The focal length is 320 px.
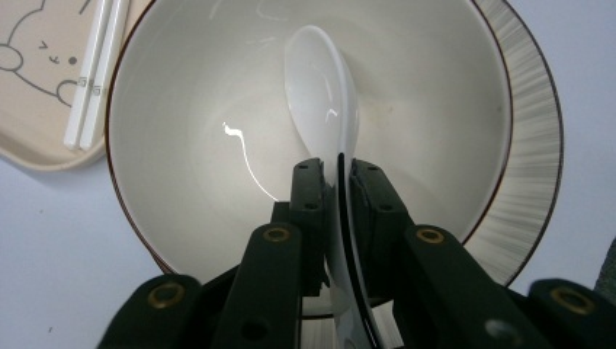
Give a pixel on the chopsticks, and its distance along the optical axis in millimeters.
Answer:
(95, 71), 168 millimeters

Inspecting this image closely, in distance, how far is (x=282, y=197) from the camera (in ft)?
0.518

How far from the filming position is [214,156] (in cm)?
15.5

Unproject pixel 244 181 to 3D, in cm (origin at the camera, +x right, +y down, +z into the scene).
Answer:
(-3.1, 0.3, 15.7)

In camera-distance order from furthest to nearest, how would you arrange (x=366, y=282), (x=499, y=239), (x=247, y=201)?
(x=247, y=201) → (x=499, y=239) → (x=366, y=282)

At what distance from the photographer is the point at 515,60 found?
136 millimetres

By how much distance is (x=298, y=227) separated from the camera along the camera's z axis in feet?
0.256

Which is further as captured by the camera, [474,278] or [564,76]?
[564,76]

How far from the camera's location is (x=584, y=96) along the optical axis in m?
0.162

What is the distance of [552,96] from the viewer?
0.127 m

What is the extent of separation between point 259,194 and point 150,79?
0.234ft

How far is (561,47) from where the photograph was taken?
16.6cm

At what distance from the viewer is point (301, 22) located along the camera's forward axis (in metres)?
0.150

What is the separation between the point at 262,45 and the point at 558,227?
171 millimetres

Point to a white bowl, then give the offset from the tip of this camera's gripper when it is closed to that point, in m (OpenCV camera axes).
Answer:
[218,109], offset (-0.053, -0.041, 0.044)

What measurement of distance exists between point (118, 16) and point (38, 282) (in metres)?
0.146

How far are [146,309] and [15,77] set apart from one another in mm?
193

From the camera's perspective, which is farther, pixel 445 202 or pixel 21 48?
pixel 21 48

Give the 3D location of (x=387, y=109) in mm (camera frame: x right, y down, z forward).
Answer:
(40, -33, 156)

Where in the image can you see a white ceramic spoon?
(320,93)
